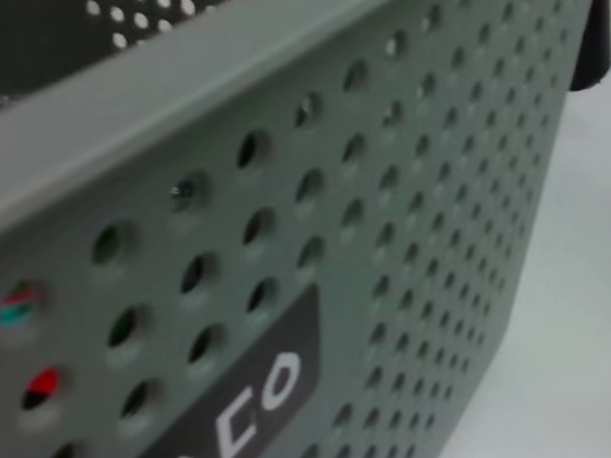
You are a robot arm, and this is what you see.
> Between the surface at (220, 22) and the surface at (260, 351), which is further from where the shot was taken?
The surface at (260, 351).
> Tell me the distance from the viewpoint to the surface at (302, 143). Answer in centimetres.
About 10.8 centimeters.
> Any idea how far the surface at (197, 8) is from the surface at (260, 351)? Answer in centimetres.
About 22.7 centimeters.
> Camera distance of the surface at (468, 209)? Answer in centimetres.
About 17.4 centimeters.
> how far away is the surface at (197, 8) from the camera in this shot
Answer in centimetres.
About 32.2 centimeters.
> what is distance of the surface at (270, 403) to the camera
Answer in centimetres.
About 12.4 centimeters.
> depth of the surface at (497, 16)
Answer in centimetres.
About 15.0 centimeters.
